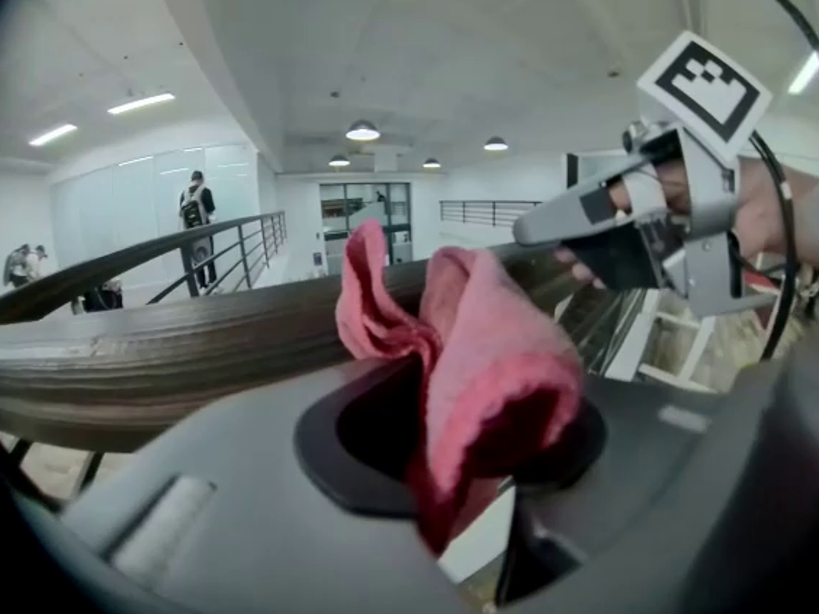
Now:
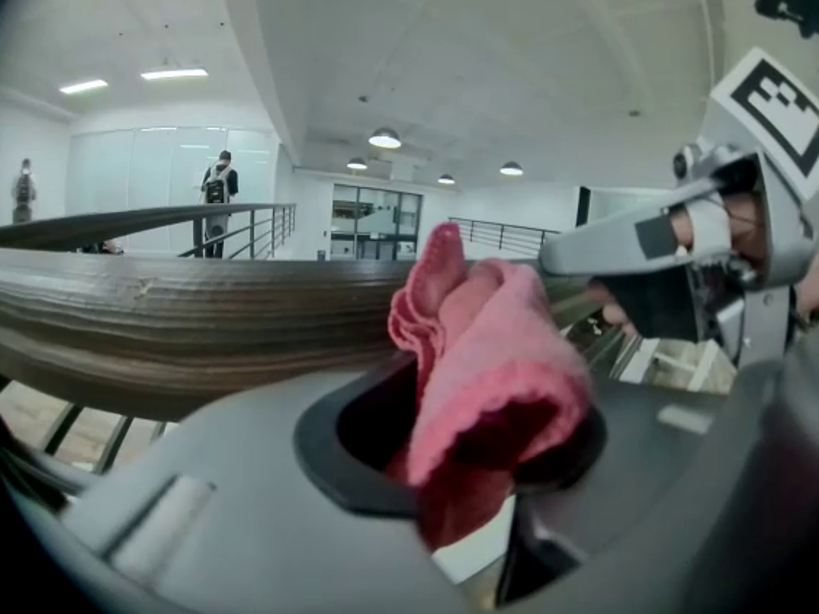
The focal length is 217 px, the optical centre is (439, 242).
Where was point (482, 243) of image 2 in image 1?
[476, 222]
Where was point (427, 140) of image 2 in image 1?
[406, 126]
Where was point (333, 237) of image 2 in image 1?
[326, 238]
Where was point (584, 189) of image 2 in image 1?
[571, 156]
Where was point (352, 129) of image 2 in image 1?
[328, 127]
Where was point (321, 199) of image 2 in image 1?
[309, 201]
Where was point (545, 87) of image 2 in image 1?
[519, 57]
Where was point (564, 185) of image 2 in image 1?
[551, 154]
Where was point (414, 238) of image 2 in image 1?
[408, 227]
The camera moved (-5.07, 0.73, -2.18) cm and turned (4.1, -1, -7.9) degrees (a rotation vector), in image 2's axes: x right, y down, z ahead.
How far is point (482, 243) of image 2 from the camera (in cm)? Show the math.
Match in image 1: (476, 222)
Lens distortion: small
Without the rotation = (476, 222) rotated by (-4.1, 1, 7.9) degrees = (481, 243)
Shift in x = 481 - 482 = -1 px, too small to triangulate
Depth by eye ≈ 743.3 cm
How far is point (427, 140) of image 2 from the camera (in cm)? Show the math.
Match in image 1: (406, 126)
Lens distortion: too large to triangulate
Depth by eye ≈ 638.4 cm
